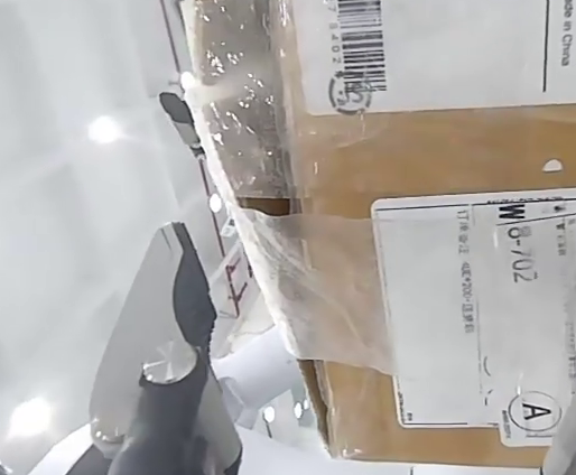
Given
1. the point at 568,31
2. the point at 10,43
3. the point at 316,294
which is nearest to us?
the point at 568,31

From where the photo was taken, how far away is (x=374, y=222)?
0.14m

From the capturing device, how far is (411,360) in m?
0.16

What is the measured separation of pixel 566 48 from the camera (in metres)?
0.11

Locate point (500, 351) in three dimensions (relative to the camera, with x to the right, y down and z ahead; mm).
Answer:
(57, 34, 146)

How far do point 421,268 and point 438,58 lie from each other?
5.5 centimetres

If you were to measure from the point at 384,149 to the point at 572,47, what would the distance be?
48 mm

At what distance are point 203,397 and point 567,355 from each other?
0.340ft

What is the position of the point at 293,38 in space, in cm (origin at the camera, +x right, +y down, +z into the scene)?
(0.0, -4.3, 12.2)

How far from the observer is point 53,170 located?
439.3cm

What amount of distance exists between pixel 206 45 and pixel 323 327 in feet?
0.27

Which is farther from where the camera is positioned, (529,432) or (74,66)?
(74,66)

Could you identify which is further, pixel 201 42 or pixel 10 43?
pixel 10 43

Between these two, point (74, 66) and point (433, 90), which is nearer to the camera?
point (433, 90)

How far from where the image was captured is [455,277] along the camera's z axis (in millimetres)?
139

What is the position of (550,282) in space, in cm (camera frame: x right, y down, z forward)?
(6.6, 1.4, 13.3)

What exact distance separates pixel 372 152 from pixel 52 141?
15.216 feet

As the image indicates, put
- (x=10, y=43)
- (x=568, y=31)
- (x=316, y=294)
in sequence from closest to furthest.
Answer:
(x=568, y=31)
(x=316, y=294)
(x=10, y=43)

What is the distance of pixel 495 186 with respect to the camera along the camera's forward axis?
125 millimetres

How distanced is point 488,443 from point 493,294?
0.05 meters

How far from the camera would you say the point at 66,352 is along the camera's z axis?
4608mm

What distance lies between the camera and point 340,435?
17.7 cm

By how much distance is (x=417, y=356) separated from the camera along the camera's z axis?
155 millimetres
